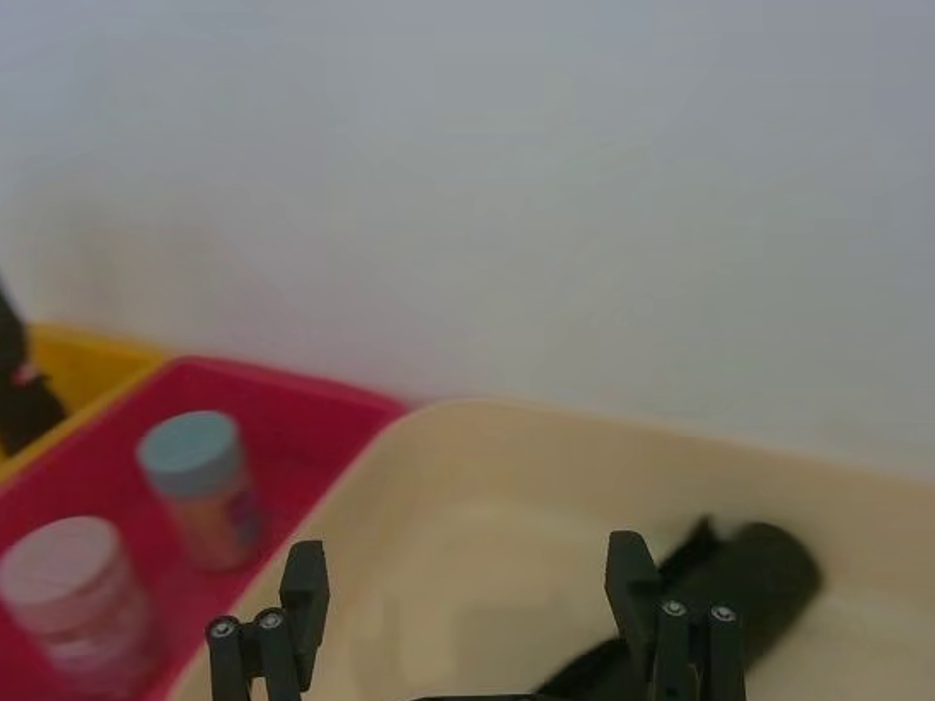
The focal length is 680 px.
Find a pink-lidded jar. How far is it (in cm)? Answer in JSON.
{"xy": [65, 580], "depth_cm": 27.9}
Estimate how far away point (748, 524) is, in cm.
33.7
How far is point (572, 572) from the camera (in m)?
0.366
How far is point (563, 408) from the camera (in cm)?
36.1
